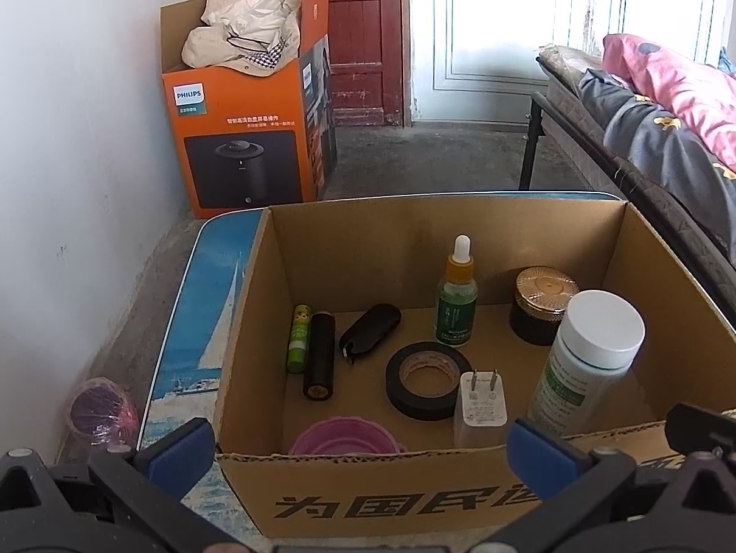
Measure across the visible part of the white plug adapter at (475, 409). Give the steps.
True size ≈ 3.2 cm
Opposite edges: (455, 409), (506, 410)
Size in pixels = √((506 − 455)² + (410 − 409)²) = 51 px
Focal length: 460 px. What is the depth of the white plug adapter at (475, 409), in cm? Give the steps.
Depth = focal length × true size ÷ size in pixels = 460 × 3.2 ÷ 51 = 28.9 cm
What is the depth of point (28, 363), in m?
0.756
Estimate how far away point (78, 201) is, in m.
0.916
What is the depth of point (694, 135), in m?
0.626
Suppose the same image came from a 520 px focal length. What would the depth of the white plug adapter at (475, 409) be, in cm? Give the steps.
Depth = focal length × true size ÷ size in pixels = 520 × 3.2 ÷ 51 = 32.6 cm
